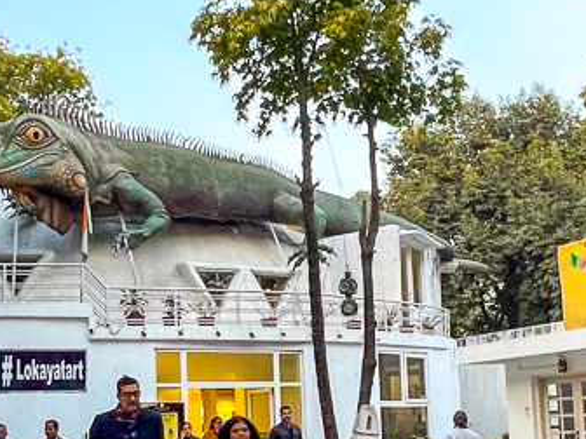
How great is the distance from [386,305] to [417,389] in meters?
1.79

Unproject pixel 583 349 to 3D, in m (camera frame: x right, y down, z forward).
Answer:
(4.14, 1.85, 14.65)

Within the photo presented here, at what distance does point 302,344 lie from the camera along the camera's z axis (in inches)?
724

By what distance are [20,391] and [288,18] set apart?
22.9ft

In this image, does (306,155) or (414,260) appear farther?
(414,260)

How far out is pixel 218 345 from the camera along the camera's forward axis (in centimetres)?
1763

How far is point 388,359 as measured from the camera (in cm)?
1974

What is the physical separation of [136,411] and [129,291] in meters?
11.5

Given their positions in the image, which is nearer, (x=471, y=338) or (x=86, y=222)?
(x=86, y=222)

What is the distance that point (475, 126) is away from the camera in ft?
113

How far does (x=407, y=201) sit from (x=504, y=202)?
2971mm

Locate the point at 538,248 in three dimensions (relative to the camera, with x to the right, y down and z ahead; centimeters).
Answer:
(690, 81, 2905)

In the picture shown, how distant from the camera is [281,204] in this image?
22746 millimetres

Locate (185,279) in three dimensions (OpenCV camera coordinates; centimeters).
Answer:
(-214, 121, 2084)

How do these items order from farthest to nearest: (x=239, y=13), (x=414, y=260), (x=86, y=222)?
1. (x=414, y=260)
2. (x=86, y=222)
3. (x=239, y=13)

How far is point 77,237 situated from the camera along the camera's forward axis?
20.8 meters

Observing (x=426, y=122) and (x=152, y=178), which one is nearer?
(x=426, y=122)

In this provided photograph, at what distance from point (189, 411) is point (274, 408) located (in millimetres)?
1506

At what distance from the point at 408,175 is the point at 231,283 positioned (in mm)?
14078

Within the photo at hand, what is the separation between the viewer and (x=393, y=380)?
65.1ft

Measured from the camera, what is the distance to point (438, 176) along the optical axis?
3285 cm

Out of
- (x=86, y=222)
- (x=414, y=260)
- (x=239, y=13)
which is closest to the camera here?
(x=239, y=13)

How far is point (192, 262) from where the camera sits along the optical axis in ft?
69.5
